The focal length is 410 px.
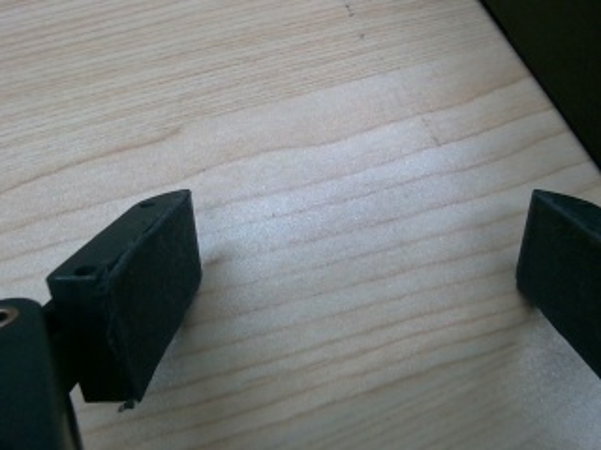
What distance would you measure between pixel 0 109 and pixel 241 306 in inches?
3.81

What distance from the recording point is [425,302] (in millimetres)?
96

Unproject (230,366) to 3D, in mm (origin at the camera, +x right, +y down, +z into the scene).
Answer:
(-16, 32, 93)

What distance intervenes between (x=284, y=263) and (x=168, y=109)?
0.06m

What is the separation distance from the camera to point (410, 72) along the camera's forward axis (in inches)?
4.95

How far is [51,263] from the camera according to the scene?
0.11 m

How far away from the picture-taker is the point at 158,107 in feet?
0.41

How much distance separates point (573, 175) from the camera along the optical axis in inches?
4.23

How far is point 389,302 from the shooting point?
0.10 m

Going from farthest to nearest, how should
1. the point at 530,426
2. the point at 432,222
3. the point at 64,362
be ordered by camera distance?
the point at 432,222, the point at 530,426, the point at 64,362

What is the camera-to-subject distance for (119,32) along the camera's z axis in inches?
5.49

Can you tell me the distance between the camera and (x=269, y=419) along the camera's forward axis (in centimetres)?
8.8

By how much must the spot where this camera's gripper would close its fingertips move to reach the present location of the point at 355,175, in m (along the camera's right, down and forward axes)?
(0.002, -0.009, 0.005)

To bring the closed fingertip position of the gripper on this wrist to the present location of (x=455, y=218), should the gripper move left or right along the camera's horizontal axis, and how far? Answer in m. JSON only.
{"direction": "right", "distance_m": 0.027}

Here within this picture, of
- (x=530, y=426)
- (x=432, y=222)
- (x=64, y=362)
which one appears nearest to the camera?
(x=64, y=362)

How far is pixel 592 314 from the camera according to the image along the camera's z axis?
2.69 inches

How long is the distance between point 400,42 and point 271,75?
4.4 centimetres

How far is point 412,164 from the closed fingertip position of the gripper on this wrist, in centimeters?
2.2

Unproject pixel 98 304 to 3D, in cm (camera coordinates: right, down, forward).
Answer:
(-2.9, 1.2, 6.2)

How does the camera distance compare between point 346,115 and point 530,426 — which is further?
point 346,115

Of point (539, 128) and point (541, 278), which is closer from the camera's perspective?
point (541, 278)

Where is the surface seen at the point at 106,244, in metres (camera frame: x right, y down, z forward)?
(-0.032, 0.003, 0.069)

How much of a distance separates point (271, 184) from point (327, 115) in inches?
1.11

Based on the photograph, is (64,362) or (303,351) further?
(303,351)

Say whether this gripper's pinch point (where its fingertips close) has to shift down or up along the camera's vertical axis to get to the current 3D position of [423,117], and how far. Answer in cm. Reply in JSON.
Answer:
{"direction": "up", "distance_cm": 2.7}

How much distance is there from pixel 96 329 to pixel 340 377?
51 mm

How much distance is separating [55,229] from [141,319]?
0.06 m
